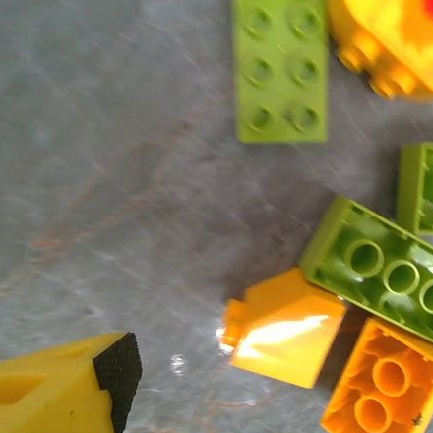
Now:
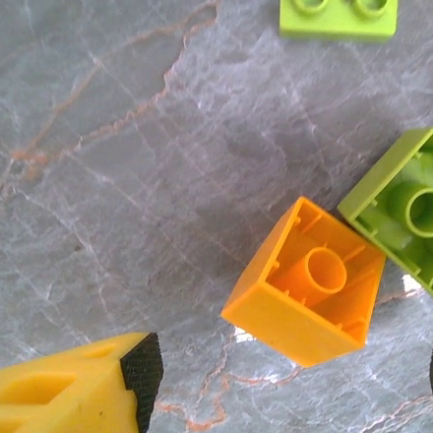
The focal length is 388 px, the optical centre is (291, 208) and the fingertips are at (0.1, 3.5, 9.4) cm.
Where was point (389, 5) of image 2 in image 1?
[319, 122]
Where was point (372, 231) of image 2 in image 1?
[324, 280]
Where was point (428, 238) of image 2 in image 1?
[368, 277]
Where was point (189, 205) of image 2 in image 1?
[176, 272]
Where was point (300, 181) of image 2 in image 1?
[262, 248]
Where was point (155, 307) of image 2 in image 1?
[154, 354]
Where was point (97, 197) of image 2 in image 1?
[103, 271]
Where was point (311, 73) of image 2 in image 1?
[266, 167]
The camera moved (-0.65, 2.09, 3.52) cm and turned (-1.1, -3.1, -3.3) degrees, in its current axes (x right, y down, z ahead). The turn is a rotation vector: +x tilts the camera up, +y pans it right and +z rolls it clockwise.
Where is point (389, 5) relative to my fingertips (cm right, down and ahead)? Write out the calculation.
Match in image 1: (319, 122)
Lens distortion: small
With the camera's turn undone = (319, 122) rotated by (1.1, 3.1, 3.3) degrees = (346, 116)
Disparity in y = 116 − 5 = 111 px
Pixels from centre = 116 − 208 = -92 px
Depth = (focal length × move down − pixels from centre × move ahead) / disparity = (388 × 2.09 − (-92) × 3.52) / 111 = (810.92 − (-323.84)) / 111 = 1134.76 / 111 = 10.2 cm
Right of the camera = (x − centre x) × depth / focal length = (389 − 291) × 10.2 / 388 = 2.6 cm
Down from the camera = (y − centre y) × depth / focal length = (5 − 208) × 10.2 / 388 = -5.3 cm
From the fingertips = (right, down, depth) − fingertips = (2.6, -5.3, 10.2) − (0.1, 3.5, 9.4) = (2.5, -8.8, 0.8) cm
Would the fingertips close on that exact spot? no
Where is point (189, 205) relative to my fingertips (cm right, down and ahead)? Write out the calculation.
Match in image 1: (176, 272)
Lens distortion: small
With the camera's turn undone = (176, 272) rotated by (1.1, 3.1, 3.3) degrees = (196, 257)
Disparity in y = 257 − 205 = 52 px
Pixels from centre = 257 − 208 = 49 px
Depth = (focal length × move down − pixels from centre × move ahead) / disparity = (388 × 2.09 − 49 × 3.52) / 52 = (810.92 − 172.48) / 52 = 638.44 / 52 = 12.3 cm
Right of the camera = (x − centre x) × depth / focal length = (189 − 291) × 12.3 / 388 = -3.2 cm
Down from the camera = (y − centre y) × depth / focal length = (205 − 208) × 12.3 / 388 = -0.1 cm
From the fingertips = (right, down, depth) − fingertips = (-3.2, -0.1, 12.3) − (0.1, 3.5, 9.4) = (-3.3, -3.6, 2.9) cm
Would the fingertips close on that exact spot? no
